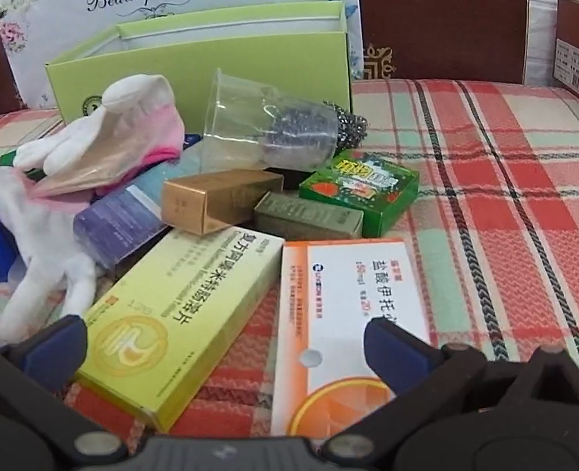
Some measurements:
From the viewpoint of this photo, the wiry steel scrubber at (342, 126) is 0.308 meters away.
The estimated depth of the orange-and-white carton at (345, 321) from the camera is 0.188 meters.
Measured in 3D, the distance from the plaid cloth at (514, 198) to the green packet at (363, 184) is 0.117 meters.
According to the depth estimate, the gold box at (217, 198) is 0.225 meters from the camera.
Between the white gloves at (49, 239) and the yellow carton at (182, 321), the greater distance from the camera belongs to the white gloves.
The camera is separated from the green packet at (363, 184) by 0.275 meters.
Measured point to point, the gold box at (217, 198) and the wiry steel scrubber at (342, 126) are 0.128 meters apart.
